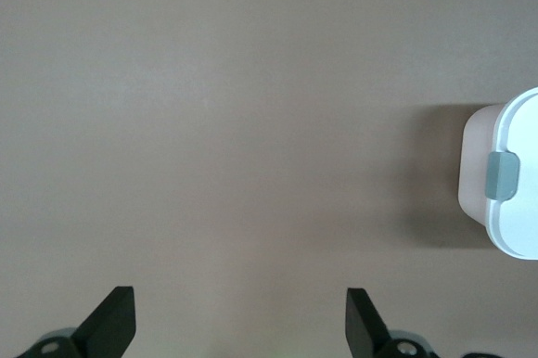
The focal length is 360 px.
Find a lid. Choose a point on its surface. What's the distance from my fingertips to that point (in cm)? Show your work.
Where the fingertips would meet: at (240, 307), depth: about 16.4 cm
Lid: at (522, 159), depth: about 47.4 cm
Forward = object depth - fingertip depth = 47.4 - 16.4 = 31.0 cm
Right of the fingertips: about 35.6 cm
Down from the fingertips: about -7.9 cm
Total distance = sqrt(forward^2 + right^2 + down^2) = sqrt(31.0^2 + 35.6^2 + (-7.9)^2) = 47.9 cm
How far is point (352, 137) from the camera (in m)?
0.628
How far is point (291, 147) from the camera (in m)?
0.633
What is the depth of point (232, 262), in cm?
66.6
